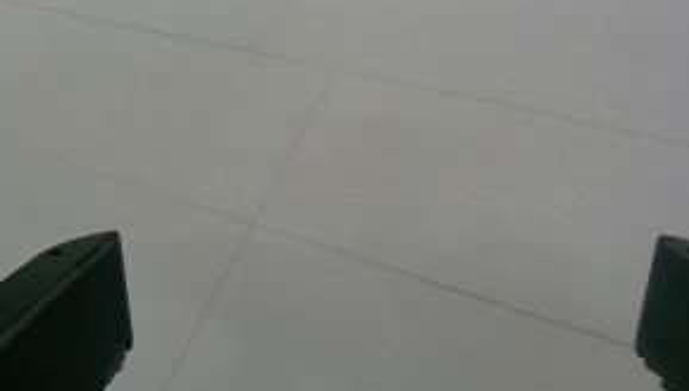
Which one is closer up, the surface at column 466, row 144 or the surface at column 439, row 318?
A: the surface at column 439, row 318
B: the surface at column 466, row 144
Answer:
A
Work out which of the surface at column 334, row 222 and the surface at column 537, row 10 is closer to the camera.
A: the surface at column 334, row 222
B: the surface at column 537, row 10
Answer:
A
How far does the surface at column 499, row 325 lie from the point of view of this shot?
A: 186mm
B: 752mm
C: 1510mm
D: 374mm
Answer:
A
